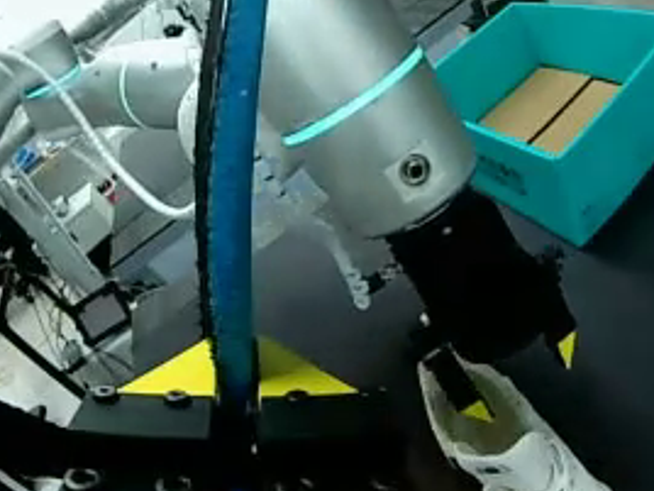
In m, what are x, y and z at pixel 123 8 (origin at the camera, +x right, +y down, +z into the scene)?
(-0.641, -0.747, 1.414)

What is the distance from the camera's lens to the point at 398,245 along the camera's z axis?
31.5 cm

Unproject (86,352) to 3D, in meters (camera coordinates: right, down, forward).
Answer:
(-0.977, 0.484, 1.955)

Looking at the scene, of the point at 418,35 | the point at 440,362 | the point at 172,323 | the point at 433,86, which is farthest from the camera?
the point at 418,35

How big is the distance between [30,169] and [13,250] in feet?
7.33

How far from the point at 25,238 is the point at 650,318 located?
2740mm

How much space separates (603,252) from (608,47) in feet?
1.12

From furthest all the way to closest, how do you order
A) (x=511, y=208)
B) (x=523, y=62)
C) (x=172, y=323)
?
(x=172, y=323) > (x=523, y=62) > (x=511, y=208)

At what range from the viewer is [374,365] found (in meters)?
0.63

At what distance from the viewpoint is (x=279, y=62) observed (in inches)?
9.99

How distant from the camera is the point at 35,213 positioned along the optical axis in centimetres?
194.0

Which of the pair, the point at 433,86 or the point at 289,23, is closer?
the point at 289,23

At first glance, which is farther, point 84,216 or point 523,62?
point 84,216

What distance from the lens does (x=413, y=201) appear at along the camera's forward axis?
278 millimetres

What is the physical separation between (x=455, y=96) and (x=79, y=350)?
187.9cm

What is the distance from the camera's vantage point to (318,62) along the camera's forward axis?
0.820 feet

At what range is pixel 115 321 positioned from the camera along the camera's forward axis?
1.91m

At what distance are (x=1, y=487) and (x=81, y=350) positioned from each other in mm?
999

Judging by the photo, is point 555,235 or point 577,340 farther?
point 555,235

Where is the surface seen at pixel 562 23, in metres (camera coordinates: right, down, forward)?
(0.398, -0.335, 0.717)

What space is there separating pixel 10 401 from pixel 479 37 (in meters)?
3.35

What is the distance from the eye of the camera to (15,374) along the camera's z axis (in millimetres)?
3045

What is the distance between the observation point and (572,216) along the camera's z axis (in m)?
0.54
